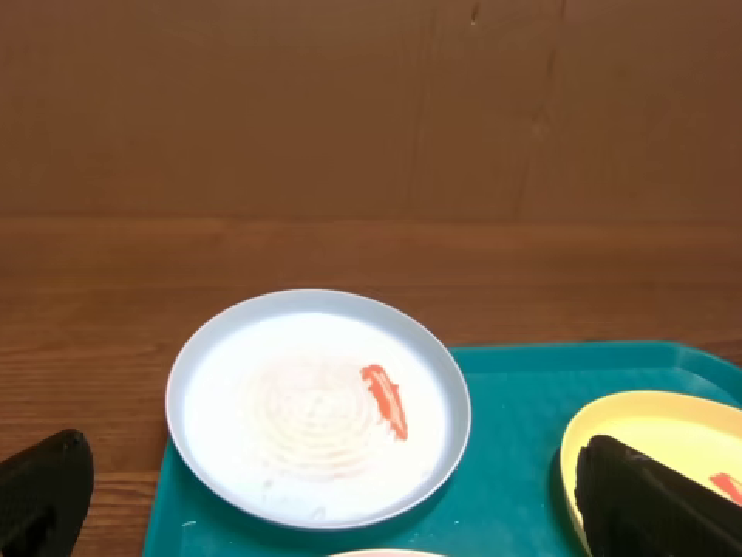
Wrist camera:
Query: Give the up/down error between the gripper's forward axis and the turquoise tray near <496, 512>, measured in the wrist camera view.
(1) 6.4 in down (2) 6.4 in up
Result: 1
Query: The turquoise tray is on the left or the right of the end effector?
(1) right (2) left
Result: 1
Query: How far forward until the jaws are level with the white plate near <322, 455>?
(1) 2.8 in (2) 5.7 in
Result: 2
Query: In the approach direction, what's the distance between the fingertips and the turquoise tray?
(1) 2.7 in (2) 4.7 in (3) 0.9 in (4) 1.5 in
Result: 2
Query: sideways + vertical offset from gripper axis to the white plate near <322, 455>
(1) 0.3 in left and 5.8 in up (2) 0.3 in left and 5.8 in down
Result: 2
